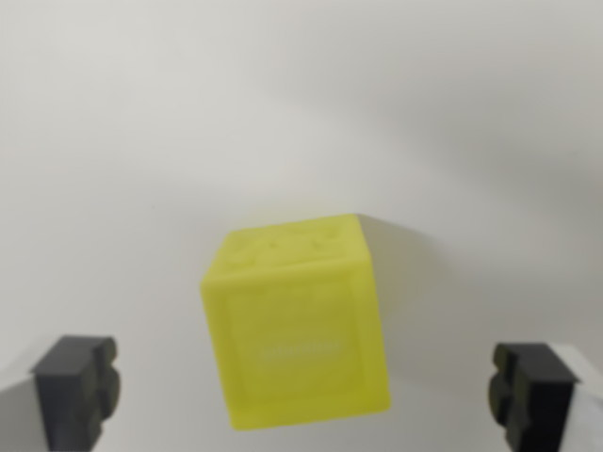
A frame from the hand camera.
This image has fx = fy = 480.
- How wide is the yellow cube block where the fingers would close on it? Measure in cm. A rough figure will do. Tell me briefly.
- The yellow cube block: about 5 cm.
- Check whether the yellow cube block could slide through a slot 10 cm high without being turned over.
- Yes.
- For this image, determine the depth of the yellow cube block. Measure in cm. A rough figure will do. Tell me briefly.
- It's about 15 cm away.
